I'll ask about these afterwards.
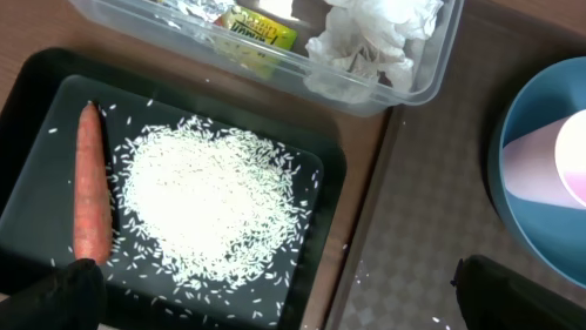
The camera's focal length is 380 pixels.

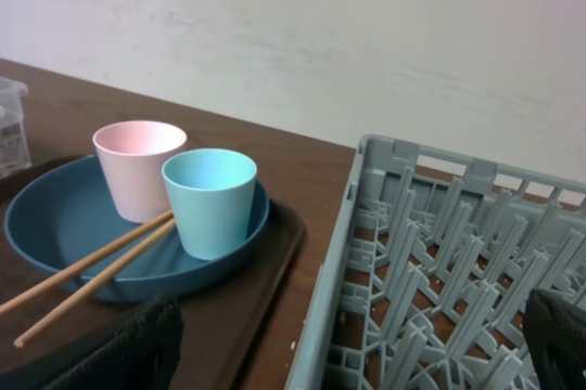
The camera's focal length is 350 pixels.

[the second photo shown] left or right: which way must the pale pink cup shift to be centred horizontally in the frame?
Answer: right
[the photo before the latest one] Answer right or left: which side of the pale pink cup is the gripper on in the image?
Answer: left
